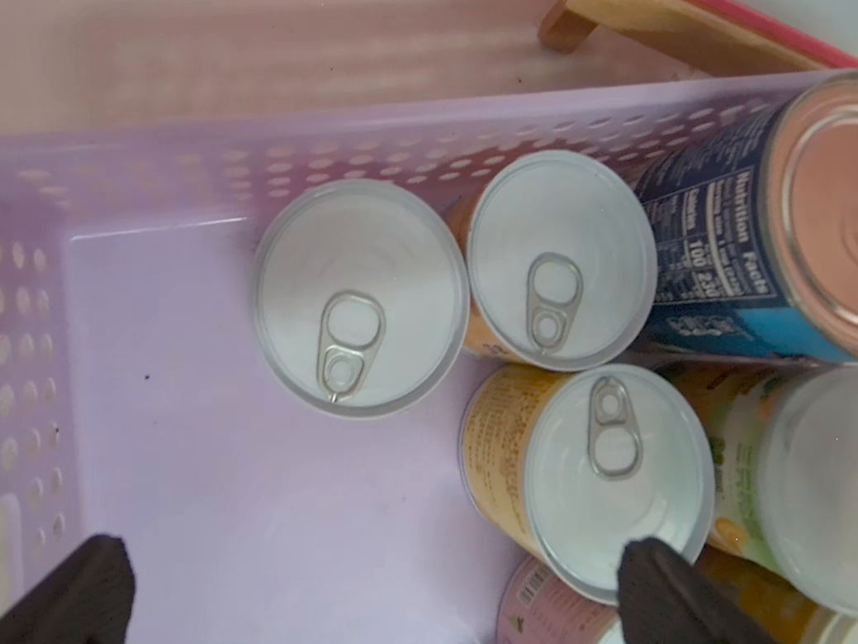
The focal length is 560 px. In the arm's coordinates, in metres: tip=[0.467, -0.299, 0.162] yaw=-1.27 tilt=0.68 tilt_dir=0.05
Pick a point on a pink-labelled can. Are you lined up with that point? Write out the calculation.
Pink-labelled can: at (548, 635)
Where the gripper would land, going straight down: (304, 449)
Offset right in the image ≈ 0.089 m
Offset up in the image ≈ -0.060 m
Image right, in the arm's axes = (cos(yaw), sin(yaw)) = (cos(-1.27), sin(-1.27)) = (0.296, -0.955)
Image up, in the arm's axes = (-sin(yaw), cos(yaw)) = (0.955, 0.296)
Move = offset right × image right + offset up × image up = 0.089 × (0.296, -0.955) + (-0.060) × (0.955, 0.296) = (-0.031, -0.103) m
Goal = tip + move = (0.467, -0.299) + (-0.031, -0.103) = (0.436, -0.402) m
Distance to move = √((-0.031)² + (-0.103)²) = 0.108 m
Lined up (within 0.02 m)? 0.108 ≥ 0.02, so no
